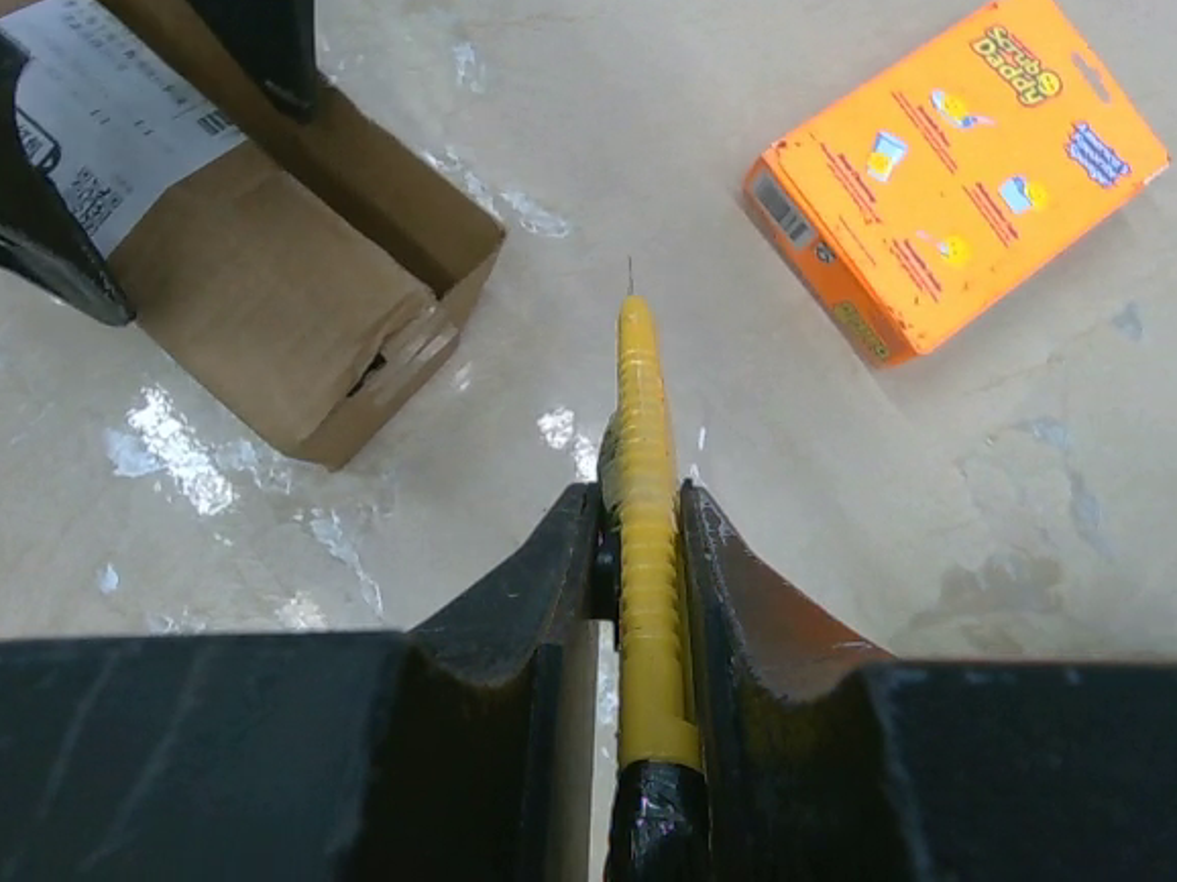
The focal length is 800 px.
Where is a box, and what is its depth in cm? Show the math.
Location: (972, 159)
Opposite edges: (807, 283), (1097, 59)
Apparent span = sqrt((1097 - 807)^2 + (283 - 59)^2) = 366 px
Actual span ≈ 15.9 cm
Depth = focal length * actual span / apparent span = 800 * 15.9 / 366 = 34.8 cm
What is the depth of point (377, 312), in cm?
25.3
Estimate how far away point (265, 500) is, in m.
0.313
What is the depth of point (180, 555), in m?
0.306
